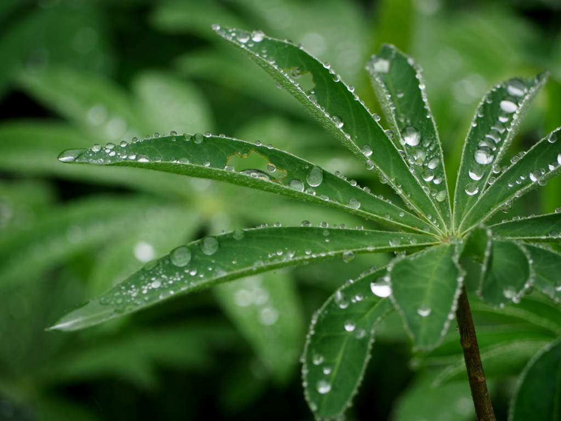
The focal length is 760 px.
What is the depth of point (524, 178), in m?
0.14
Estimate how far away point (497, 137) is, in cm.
15.2
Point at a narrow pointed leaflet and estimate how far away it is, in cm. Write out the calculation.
Pixel: (233, 263)
Endpoints: (50, 328), (431, 238)
Span in pixels = sqrt((431 - 50)^2 + (328 - 238)^2) = 391 px
Real span ≈ 7.0 cm
Distance = focal length * real span / span in pixels = 760 * 7.0 / 391 = 13.6 cm
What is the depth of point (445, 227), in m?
0.14
